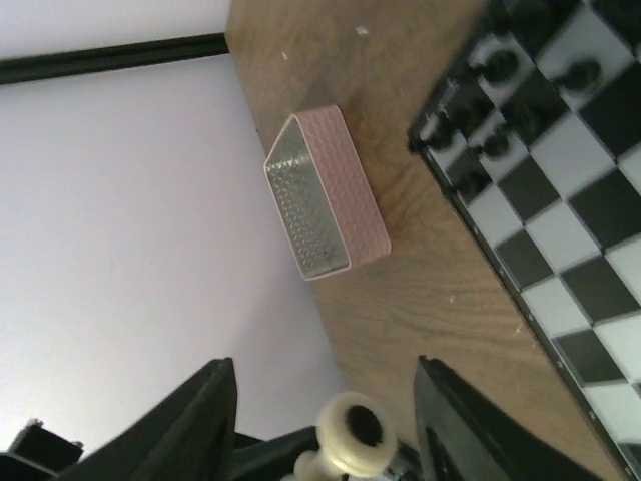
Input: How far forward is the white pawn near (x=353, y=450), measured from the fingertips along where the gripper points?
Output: 4.1 centimetres.
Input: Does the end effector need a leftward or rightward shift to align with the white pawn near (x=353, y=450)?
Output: Right.
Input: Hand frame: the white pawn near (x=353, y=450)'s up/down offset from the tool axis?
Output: Down 8.0 centimetres.
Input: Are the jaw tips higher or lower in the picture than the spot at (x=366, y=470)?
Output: Higher.
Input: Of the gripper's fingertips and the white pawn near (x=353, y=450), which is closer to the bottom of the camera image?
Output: The white pawn near (x=353, y=450).
